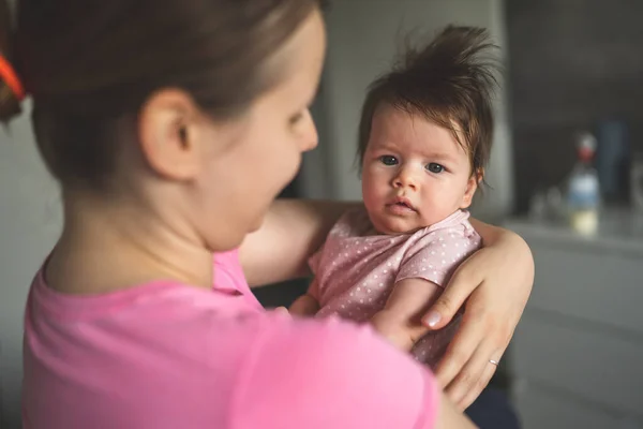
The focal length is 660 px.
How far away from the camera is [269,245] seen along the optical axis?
1004 millimetres

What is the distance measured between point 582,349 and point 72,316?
2013mm

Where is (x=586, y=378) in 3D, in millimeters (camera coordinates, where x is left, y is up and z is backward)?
(-882, -544, -2184)

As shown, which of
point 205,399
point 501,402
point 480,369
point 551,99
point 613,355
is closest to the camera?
point 205,399

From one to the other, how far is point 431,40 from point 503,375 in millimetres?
1839

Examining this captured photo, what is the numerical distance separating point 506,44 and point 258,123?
90.5 inches

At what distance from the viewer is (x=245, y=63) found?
0.51m

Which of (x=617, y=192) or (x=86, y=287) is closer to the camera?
(x=86, y=287)

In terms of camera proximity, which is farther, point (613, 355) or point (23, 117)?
point (613, 355)

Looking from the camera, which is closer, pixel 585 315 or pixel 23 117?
pixel 23 117

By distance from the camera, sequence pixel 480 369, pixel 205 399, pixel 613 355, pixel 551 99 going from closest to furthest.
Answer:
pixel 205 399 → pixel 480 369 → pixel 613 355 → pixel 551 99

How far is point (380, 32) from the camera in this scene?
109 inches

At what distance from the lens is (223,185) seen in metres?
0.57

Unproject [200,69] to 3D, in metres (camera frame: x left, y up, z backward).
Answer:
(0.09, 0.11, -0.51)

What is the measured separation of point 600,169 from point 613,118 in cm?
20

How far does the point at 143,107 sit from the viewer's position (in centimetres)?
52

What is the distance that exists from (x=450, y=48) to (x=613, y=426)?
5.85 feet

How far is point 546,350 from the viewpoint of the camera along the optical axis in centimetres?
232

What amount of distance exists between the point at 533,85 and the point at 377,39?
26.4 inches

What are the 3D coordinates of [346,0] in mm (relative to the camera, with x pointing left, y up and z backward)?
(-108, 918, -2820)

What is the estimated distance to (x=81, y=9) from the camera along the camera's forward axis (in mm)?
507

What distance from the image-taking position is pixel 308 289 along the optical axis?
1.01 m

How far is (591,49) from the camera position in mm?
2416
